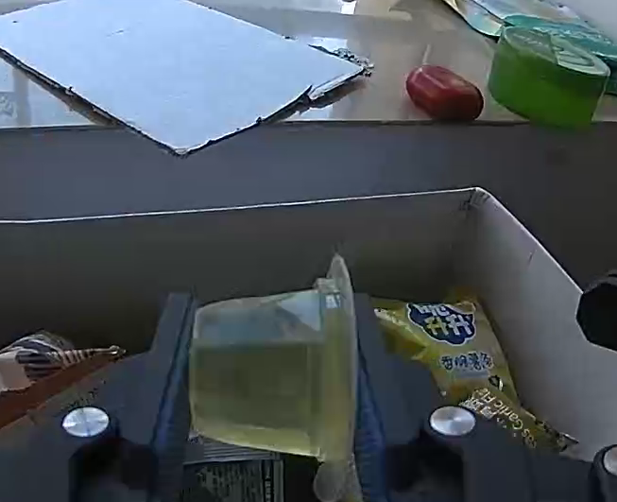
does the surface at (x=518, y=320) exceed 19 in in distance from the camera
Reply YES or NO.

NO

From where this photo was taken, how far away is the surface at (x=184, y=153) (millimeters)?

Close to 305 mm.

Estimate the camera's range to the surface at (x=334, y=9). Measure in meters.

That's 0.581 m.

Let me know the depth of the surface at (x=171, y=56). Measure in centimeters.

Around 39.6 cm.

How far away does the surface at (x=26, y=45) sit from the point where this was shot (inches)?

I'd say 14.7 in.

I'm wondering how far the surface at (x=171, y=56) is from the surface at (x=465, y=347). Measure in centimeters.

~28.2 cm

